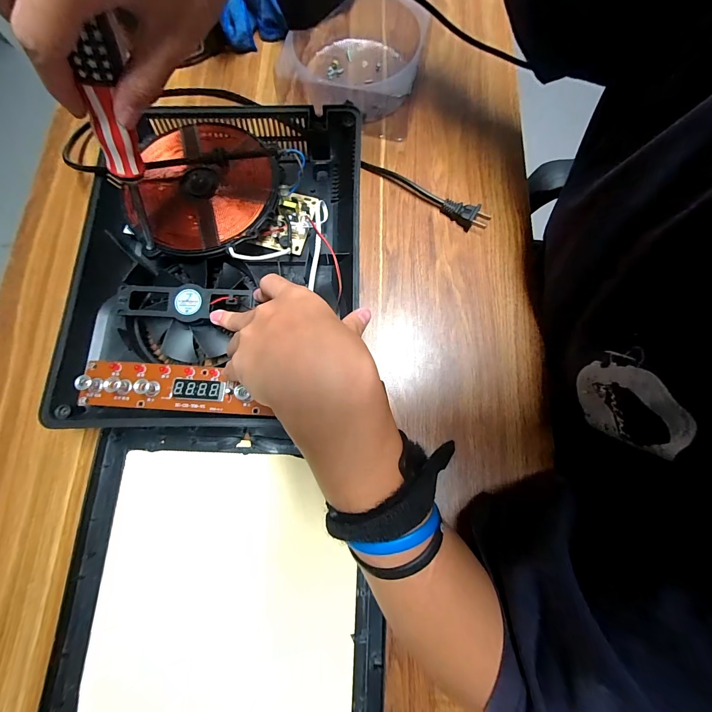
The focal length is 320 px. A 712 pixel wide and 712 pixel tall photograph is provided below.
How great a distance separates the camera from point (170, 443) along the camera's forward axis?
31.3cm

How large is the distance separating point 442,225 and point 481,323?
0.405ft

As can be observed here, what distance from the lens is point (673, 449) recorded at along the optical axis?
0.613 ft

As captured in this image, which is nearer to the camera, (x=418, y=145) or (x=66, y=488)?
(x=66, y=488)

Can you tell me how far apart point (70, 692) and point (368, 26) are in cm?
78.5

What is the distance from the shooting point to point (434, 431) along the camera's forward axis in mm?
319

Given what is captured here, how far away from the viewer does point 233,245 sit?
0.32 meters

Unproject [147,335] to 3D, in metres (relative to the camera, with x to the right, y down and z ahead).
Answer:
(-0.213, -0.021, 0.328)

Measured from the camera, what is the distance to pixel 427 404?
1.070ft

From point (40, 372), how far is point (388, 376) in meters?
0.37

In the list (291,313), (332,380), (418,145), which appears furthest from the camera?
(418,145)

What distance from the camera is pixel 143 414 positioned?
0.896ft

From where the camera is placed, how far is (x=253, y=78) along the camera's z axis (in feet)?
1.43

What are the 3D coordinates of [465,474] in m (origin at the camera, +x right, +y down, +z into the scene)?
(0.105, 0.115, 0.310)

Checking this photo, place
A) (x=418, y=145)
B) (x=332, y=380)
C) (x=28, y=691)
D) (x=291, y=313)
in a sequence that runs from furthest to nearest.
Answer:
(x=418, y=145) → (x=28, y=691) → (x=291, y=313) → (x=332, y=380)

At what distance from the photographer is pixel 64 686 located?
0.27 metres

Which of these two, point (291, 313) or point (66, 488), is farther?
point (66, 488)

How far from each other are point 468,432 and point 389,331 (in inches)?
5.11

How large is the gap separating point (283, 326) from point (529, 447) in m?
0.27

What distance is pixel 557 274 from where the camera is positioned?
312 millimetres

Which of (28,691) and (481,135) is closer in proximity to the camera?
(28,691)

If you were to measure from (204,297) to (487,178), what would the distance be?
1.154 ft

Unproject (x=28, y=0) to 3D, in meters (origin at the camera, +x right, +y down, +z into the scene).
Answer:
(-0.150, -0.163, 0.147)
